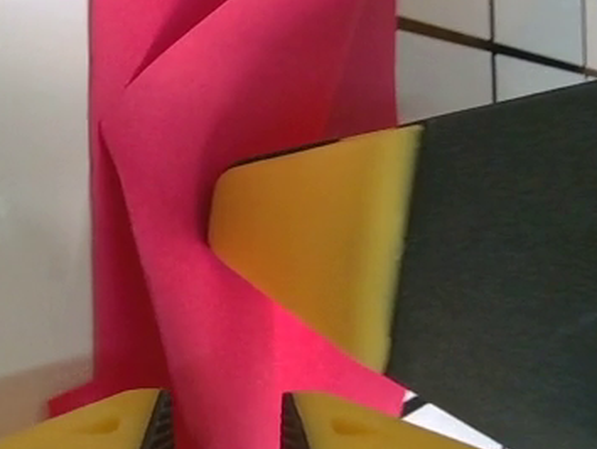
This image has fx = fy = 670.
Measure the gap from the fingertips to the pink paper sheet at (245, 9). Reply in plain English.
Right now, the pink paper sheet at (245, 9) is 3.0 inches from the gripper tips.
